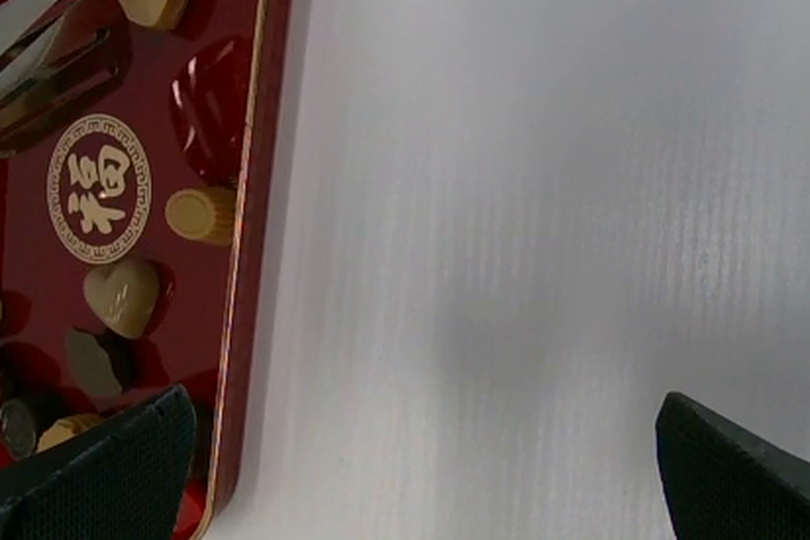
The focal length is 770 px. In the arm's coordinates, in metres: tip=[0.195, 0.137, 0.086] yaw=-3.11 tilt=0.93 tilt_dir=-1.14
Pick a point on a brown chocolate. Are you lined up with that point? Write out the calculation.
Brown chocolate: at (101, 356)
Spot straight below the gripper: (545, 371)
Gap right in the image ≈ -0.157 m
Gap up in the image ≈ -0.002 m
Image right, in the arm's axes = (cos(yaw), sin(yaw)) = (cos(-3.11), sin(-3.11)) = (-1.000, -0.032)
Image up, in the arm's axes = (-sin(yaw), cos(yaw)) = (0.032, -1.000)
Move = gap right * image right + gap up * image up = -0.157 * (-1.000, -0.032) + (-0.002) * (0.032, -1.000) = (0.157, 0.007) m
Goal = tip + move = (0.195, 0.137) + (0.157, 0.007) = (0.352, 0.144) m
Length of the move = sqrt(0.157^2 + 0.007^2) = 0.157 m
Lined up (within 0.02 m)? 0.157 >= 0.02, so no
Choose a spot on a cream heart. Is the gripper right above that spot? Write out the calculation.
Cream heart: at (122, 291)
Spot straight below the gripper: (545, 371)
Gap right in the image ≈ -0.148 m
Gap up in the image ≈ 0.021 m
Image right, in the arm's axes = (cos(yaw), sin(yaw)) = (cos(-3.11), sin(-3.11)) = (-1.000, -0.032)
Image up, in the arm's axes = (-sin(yaw), cos(yaw)) = (0.032, -1.000)
Move = gap right * image right + gap up * image up = -0.148 * (-1.000, -0.032) + 0.021 * (0.032, -1.000) = (0.149, -0.016) m
Goal = tip + move = (0.195, 0.137) + (0.149, -0.016) = (0.344, 0.121) m
Length of the move = sqrt(0.149^2 + (-0.016)^2) = 0.150 m
Lined up (within 0.02 m)? 0.150 >= 0.02, so no
